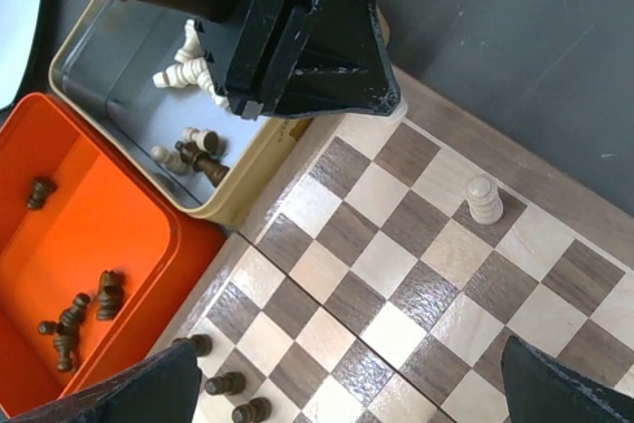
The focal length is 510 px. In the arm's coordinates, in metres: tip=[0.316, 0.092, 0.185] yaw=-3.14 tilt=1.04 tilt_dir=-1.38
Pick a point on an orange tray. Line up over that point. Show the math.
Orange tray: at (22, 261)
Spot straight below the gripper: (432, 353)
Error right in the picture: about -0.354 m
Error up in the picture: about 0.076 m
Picture right, in the arm's axes = (cos(yaw), sin(yaw)) = (cos(-3.14), sin(-3.14)) = (-1.000, -0.002)
Picture up, in the arm's axes = (-sin(yaw), cos(yaw)) = (0.002, -1.000)
Move = error right * picture right + error up * picture up = -0.354 * (-1.000, -0.002) + 0.076 * (0.002, -1.000) = (0.354, -0.075) m
Goal = tip + move = (0.316, 0.092) + (0.354, -0.075) = (0.670, 0.017) m
Length of the move = sqrt(0.354^2 + (-0.075)^2) = 0.362 m
Lined up before the move (within 0.02 m)? 0.362 >= 0.02, so no
